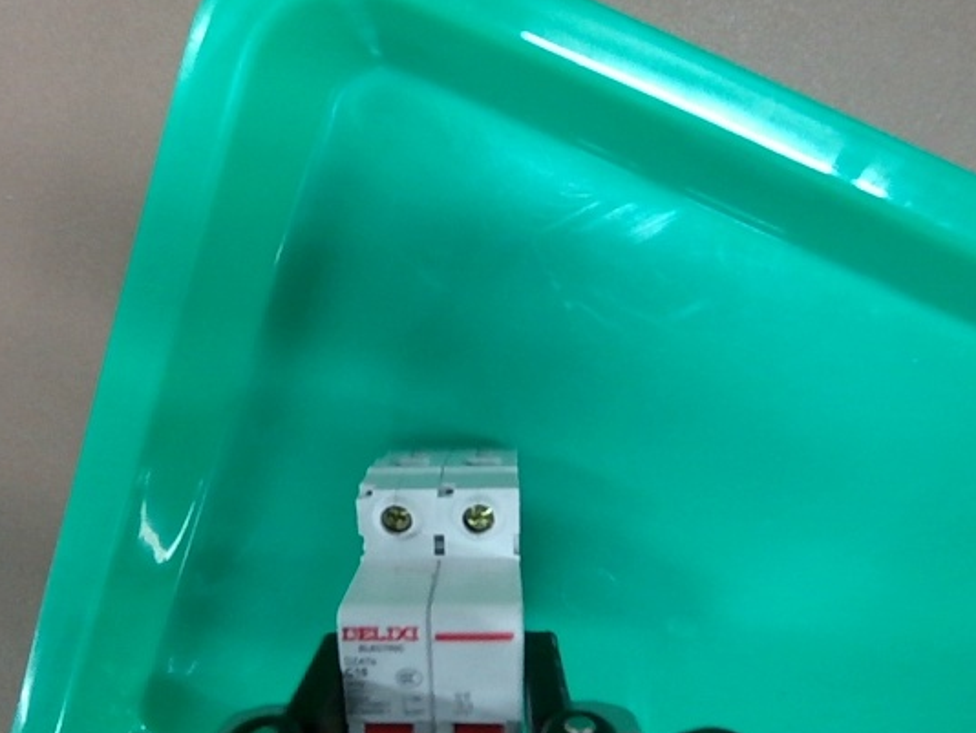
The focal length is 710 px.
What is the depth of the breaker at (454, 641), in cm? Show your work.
True size: about 3.6 cm
Edge pixels: (337, 643), (523, 640)
Size in the image = sqrt((523 - 337)^2 + (643 - 640)^2) = 186 px
Depth = focal length * true size / size in the image = 710 * 3.6 / 186 = 13.7 cm
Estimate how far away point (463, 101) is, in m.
0.168
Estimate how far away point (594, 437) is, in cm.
19.0
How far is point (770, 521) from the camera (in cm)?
19.4
